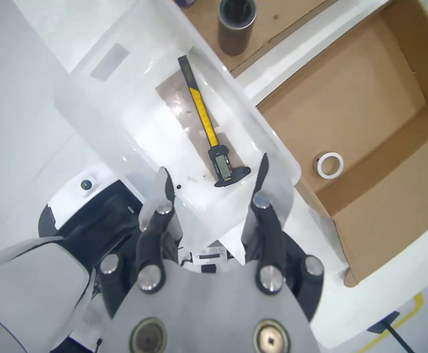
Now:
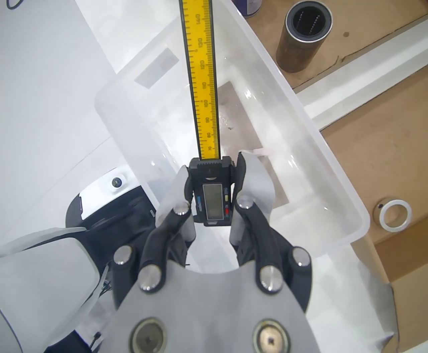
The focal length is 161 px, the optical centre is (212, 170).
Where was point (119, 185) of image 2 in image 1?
[89, 187]
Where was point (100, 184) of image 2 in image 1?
[69, 189]
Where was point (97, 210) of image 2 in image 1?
[72, 217]
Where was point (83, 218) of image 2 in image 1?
[57, 227]
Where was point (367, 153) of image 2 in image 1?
[302, 119]
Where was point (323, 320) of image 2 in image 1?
hidden
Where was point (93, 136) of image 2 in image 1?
[50, 141]
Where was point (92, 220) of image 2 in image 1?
[69, 228]
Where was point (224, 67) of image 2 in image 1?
[174, 55]
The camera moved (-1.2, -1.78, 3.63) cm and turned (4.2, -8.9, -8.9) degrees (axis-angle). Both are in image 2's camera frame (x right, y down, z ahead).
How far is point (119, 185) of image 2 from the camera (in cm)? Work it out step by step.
Match in image 1: (89, 187)
Lens distortion: too large to triangulate
Depth ≈ 73.7 cm
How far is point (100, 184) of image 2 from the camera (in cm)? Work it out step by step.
Match in image 1: (69, 189)
Lens distortion: too large to triangulate
Depth ≈ 76.2 cm
